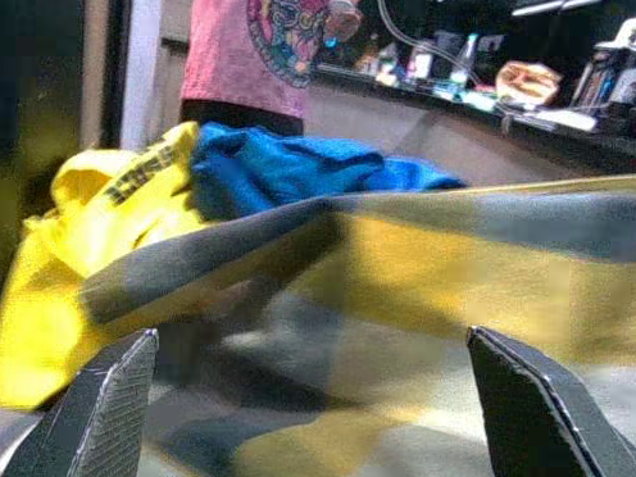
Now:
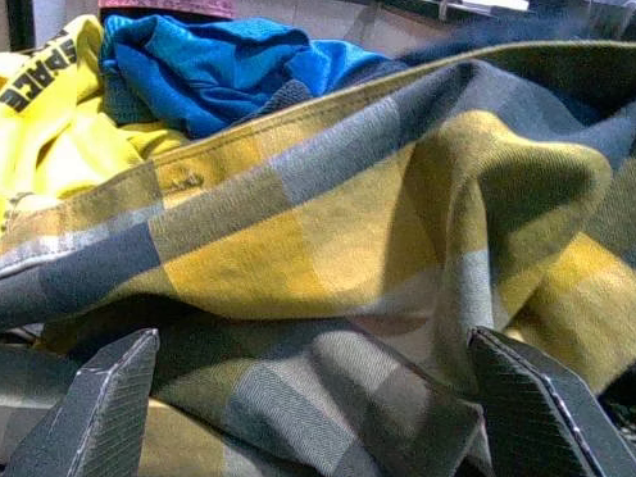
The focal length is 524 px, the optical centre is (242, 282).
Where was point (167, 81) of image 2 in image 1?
[252, 188]
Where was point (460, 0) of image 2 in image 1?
[522, 114]
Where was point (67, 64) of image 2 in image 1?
[163, 167]
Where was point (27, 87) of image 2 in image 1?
[126, 186]
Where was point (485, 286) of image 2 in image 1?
hidden
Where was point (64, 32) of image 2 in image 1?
[162, 139]
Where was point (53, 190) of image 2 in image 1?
hidden
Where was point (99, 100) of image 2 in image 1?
[185, 197]
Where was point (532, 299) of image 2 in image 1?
hidden
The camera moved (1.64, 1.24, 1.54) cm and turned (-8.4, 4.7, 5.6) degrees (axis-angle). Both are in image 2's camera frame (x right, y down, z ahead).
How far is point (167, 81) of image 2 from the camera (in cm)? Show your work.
In image 1: (252, 188)
Lens distortion: small
With the camera's turn undone = (252, 188) rotated by (8.4, -4.7, -5.6) degrees = (195, 107)
Parallax in x = 195 - 167 = 28 px
Pixels from centre = 195 - 242 = -47 px
Depth = (focal length * move right - pixels from centre * move ahead) / parallax = (524 * 1.64 - (-47) * 1.54) / 28 = (859.36 - (-72.38)) / 28 = 931.74 / 28 = 33.3 cm
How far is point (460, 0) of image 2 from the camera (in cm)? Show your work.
In image 1: (522, 114)
Lens distortion: small
With the camera's turn undone = (522, 114) rotated by (8.4, -4.7, -5.6) degrees = (463, 7)
Parallax in y = 7 - 0 = 7 px, too small to triangulate
Depth ~ 125.7 cm
